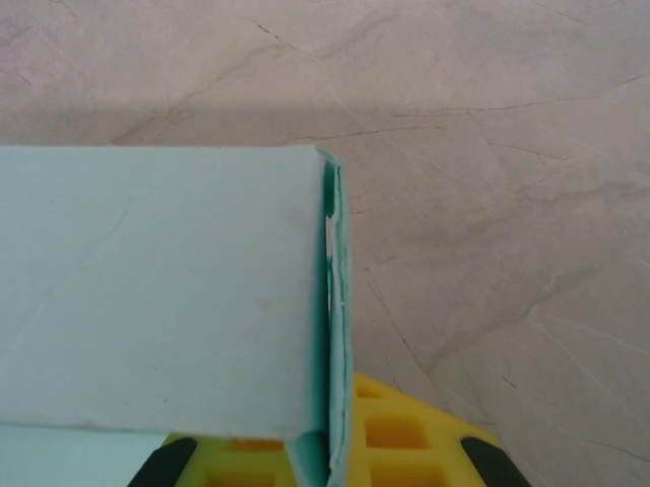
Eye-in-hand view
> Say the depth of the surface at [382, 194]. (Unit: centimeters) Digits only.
15.9
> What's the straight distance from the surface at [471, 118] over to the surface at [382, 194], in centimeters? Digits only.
4.7
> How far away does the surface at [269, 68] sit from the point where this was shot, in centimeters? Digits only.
19.8
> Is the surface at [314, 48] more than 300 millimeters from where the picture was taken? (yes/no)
no
